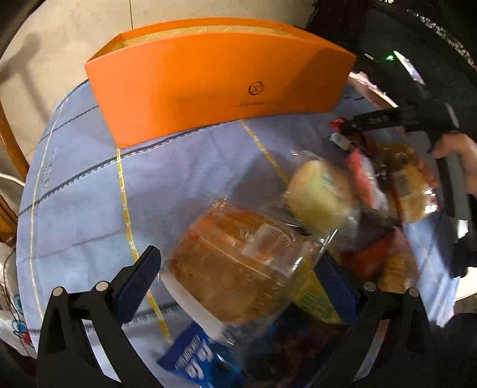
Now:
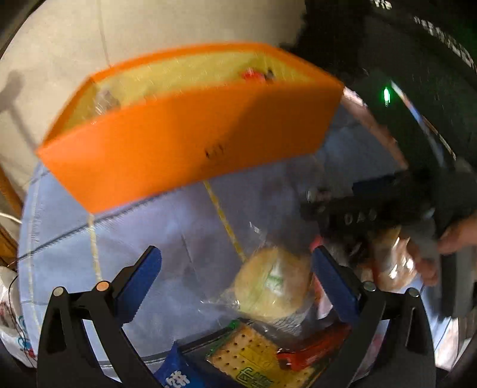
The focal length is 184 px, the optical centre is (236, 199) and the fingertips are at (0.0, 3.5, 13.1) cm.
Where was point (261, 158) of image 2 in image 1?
[289, 106]
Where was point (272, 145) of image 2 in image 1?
[299, 96]
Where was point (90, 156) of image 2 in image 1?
[137, 74]
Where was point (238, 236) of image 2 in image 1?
[278, 162]
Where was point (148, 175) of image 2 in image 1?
[190, 104]
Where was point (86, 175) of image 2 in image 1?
[130, 94]
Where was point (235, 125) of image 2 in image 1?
[276, 68]
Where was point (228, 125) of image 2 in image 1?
[271, 67]
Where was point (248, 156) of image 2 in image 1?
[280, 101]
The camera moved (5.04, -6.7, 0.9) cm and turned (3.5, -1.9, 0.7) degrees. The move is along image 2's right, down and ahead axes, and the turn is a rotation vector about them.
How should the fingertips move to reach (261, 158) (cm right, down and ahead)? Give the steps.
In image 1: (289, 106)
Lens distortion: too large to triangulate
Estimated depth ≈ 23.1 cm
Right of the camera ≈ 3.2 cm
Down from the camera ≈ -5.3 cm
From the fingertips = (right, down, depth) - fingertips = (3.2, -5.3, 23.1) - (0.0, 3.5, 13.1) = (3.2, -8.8, 10.0) cm
If I closed now, would that point be between the fingertips? no
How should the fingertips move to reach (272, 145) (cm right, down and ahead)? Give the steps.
In image 1: (299, 96)
Lens distortion: too large to triangulate
Estimated depth ≈ 21.9 cm
Right of the camera ≈ 4.4 cm
Down from the camera ≈ -6.7 cm
From the fingertips = (right, down, depth) - fingertips = (4.4, -6.7, 21.9) - (0.0, 3.5, 13.1) = (4.4, -10.2, 8.8) cm
If I closed now, would that point be between the fingertips? no
